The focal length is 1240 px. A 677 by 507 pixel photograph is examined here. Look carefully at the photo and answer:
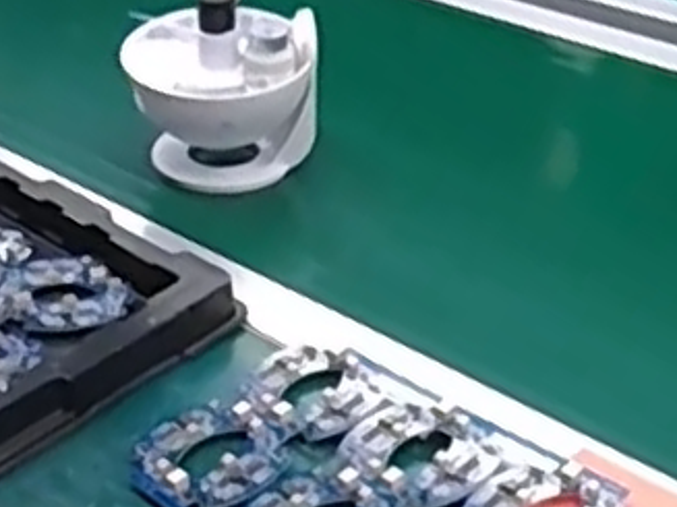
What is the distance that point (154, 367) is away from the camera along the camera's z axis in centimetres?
62.3

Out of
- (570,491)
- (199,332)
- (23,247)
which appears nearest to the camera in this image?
(570,491)

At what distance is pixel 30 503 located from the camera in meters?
0.547

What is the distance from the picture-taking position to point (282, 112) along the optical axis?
2.563 ft

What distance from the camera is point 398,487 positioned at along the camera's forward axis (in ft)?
1.774

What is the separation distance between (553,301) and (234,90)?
482 mm

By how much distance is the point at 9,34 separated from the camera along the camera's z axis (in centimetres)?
161.4

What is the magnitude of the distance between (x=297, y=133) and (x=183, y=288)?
19.1 cm

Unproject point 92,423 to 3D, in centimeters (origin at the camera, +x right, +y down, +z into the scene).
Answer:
(-11.9, 8.2, 59.3)

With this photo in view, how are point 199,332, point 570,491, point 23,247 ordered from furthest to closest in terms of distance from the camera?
point 23,247
point 199,332
point 570,491

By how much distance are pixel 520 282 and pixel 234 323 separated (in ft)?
1.708

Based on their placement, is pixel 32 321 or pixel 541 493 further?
pixel 32 321

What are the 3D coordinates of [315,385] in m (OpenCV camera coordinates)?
(-0.011, 0.065, 0.611)

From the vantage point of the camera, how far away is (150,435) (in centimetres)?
58.0

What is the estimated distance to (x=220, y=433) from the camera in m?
0.574

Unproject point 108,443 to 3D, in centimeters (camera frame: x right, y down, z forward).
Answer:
(-10.9, 9.0, 57.9)

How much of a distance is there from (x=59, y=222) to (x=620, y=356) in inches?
23.46

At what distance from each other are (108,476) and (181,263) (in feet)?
0.464

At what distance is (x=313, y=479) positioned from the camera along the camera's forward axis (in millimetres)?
550

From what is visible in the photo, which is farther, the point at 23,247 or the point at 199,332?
the point at 23,247

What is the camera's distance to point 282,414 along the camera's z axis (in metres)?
0.586

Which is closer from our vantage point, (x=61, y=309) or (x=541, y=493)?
(x=541, y=493)

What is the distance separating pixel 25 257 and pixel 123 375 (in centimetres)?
13.2
